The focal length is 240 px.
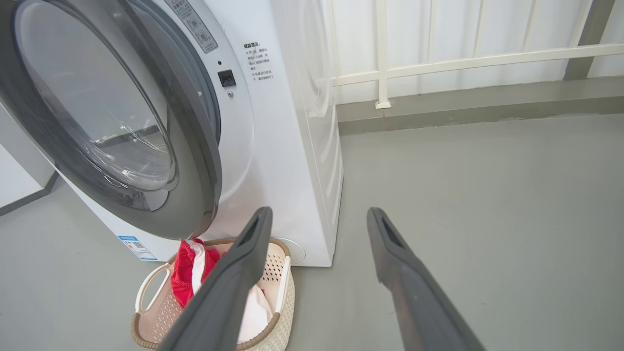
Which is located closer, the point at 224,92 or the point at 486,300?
the point at 224,92

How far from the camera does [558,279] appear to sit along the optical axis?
1.447 feet

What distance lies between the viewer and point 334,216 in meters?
0.621

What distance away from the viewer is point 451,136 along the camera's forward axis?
3.075ft

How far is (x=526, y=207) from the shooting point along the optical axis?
0.595 meters

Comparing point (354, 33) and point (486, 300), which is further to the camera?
point (354, 33)

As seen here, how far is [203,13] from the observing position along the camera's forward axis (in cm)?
30.3

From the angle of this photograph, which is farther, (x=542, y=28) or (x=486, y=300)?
(x=542, y=28)

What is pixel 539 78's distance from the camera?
41.48 inches

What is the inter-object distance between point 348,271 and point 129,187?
495 mm

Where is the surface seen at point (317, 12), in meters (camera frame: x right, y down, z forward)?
(0.014, -0.361, 0.534)

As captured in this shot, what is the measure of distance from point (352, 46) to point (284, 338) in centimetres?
110.5

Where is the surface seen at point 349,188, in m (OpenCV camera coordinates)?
(0.129, 0.055, 0.808)

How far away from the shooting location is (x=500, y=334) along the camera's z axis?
1.294 ft

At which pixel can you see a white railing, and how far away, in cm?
(438, 66), 103.5 cm

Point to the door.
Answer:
[194,146]

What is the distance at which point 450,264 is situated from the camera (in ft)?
1.708

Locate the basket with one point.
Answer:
[148,287]

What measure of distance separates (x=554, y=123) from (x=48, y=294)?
183.5 centimetres

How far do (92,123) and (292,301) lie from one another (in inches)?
20.08
